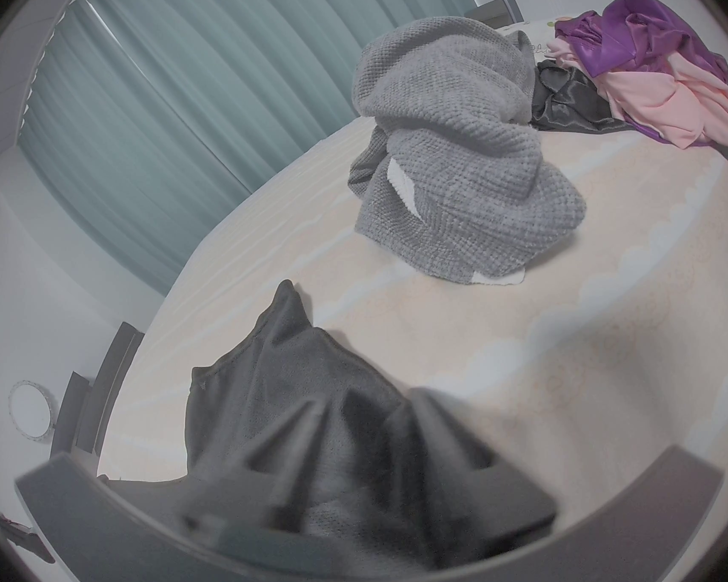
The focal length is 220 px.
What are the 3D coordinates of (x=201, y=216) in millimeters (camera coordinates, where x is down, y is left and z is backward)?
(-522, 1164, -1308)

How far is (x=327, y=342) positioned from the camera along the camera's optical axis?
0.460 ft

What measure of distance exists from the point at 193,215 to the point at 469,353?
1.836 metres

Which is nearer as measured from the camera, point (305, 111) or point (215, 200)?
point (305, 111)

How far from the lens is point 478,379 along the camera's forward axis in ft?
0.257

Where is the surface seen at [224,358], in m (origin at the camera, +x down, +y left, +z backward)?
(0.059, 0.121, -0.168)

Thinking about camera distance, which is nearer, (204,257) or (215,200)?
(204,257)

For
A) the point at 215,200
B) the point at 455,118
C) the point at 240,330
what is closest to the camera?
the point at 455,118

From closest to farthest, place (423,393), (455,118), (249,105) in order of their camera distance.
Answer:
(455,118), (423,393), (249,105)

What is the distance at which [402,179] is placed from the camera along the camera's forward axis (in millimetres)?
116

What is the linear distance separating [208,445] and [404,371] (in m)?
0.174

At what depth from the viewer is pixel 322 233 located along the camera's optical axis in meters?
0.221

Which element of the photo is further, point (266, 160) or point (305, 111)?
point (266, 160)

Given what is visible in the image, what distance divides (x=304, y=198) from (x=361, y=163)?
15.5 centimetres

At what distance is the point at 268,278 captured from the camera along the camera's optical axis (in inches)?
9.02

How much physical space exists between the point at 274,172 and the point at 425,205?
1373 mm

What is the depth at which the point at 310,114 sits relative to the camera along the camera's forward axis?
0.954m

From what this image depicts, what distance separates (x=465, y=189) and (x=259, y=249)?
0.306 meters

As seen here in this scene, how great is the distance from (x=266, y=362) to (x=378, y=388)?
0.090 meters

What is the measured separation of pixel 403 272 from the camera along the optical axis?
0.432 feet

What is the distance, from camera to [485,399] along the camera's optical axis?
7.3 centimetres

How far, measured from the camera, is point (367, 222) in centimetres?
13.0

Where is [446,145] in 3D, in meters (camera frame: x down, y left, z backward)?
(-0.067, -0.038, -0.087)
